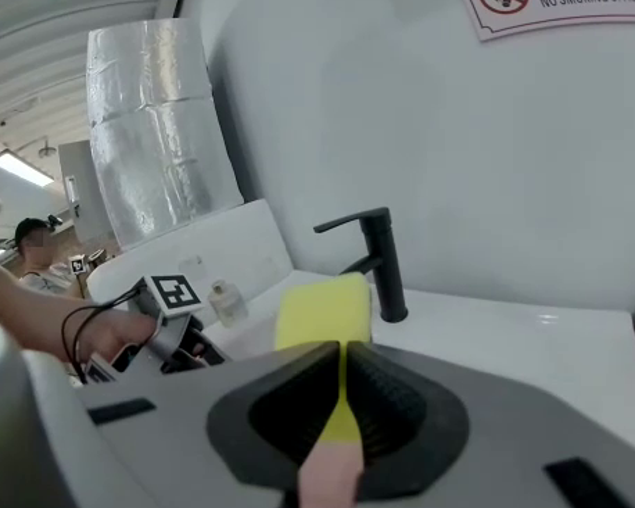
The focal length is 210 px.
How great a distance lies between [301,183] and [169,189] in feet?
1.15

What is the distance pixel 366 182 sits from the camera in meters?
0.36

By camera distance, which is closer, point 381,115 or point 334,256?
point 381,115

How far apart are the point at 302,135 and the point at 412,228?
0.31 m

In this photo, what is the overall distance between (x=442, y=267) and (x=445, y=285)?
0.04 metres

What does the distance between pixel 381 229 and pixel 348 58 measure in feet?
1.01

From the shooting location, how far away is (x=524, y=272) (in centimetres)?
21.5

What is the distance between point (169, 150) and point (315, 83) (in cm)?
41.4

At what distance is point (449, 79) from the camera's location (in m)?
0.19

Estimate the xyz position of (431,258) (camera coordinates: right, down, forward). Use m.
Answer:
(0.194, 0.010, 0.325)

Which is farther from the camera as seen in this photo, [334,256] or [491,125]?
[334,256]

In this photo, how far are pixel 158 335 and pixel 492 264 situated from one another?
437mm

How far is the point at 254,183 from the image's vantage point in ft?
2.11

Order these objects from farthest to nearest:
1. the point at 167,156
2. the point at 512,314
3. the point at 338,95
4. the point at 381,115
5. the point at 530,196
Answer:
the point at 167,156 → the point at 338,95 → the point at 381,115 → the point at 512,314 → the point at 530,196

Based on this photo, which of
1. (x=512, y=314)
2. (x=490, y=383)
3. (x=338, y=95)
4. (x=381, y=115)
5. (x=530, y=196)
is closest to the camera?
(x=490, y=383)

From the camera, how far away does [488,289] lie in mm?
267

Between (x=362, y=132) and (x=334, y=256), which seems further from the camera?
(x=334, y=256)

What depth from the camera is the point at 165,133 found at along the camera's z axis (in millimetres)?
451

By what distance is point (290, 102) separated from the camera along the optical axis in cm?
41.0

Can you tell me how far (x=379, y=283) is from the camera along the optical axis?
0.30 metres

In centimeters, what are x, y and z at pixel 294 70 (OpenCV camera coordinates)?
(-6.0, -39.9, 36.3)

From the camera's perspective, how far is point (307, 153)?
0.44 metres

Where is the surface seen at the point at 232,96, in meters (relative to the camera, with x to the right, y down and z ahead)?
(-0.295, -0.511, 0.567)
